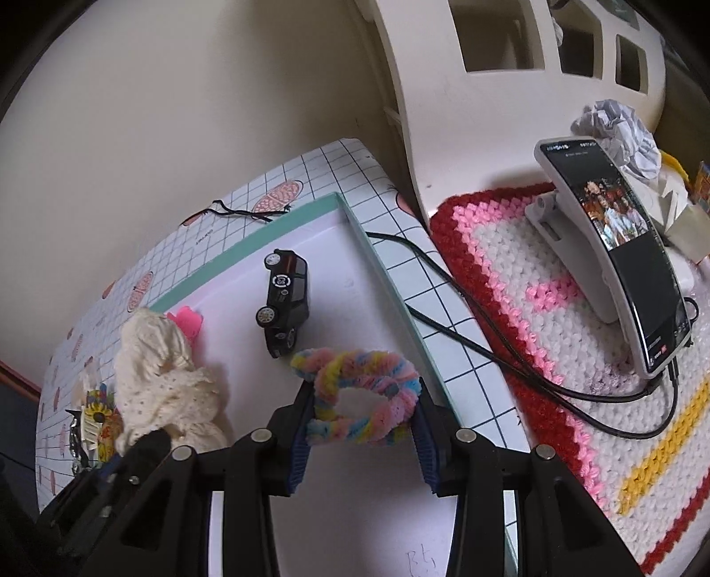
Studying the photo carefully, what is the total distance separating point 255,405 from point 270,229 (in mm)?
136

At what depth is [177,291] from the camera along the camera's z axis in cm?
21.7

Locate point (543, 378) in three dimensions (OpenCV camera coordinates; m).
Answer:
(0.097, 0.035, 0.118)

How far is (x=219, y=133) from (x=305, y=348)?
403 millimetres

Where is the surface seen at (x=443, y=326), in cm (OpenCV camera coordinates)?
(4.8, 0.8, 15.3)

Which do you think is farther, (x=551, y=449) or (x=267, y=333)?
(x=267, y=333)

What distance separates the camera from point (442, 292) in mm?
167

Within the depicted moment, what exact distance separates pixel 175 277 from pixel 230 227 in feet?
0.315

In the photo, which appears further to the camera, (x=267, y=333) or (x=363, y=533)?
(x=267, y=333)

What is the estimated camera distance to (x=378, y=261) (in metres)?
0.155

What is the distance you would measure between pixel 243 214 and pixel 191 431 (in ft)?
0.840

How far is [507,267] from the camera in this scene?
170 mm

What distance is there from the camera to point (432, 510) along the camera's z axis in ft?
0.341

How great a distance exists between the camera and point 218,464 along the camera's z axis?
2.67 inches

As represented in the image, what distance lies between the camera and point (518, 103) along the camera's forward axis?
0.450ft

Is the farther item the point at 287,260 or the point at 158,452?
the point at 287,260

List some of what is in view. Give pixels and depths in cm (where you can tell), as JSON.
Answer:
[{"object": "stand", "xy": [573, 257], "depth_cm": 15.1}, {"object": "pastel fuzzy ring", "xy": [364, 395]}, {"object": "crocheted mat", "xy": [554, 337], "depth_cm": 13.7}]

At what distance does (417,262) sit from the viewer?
0.184m
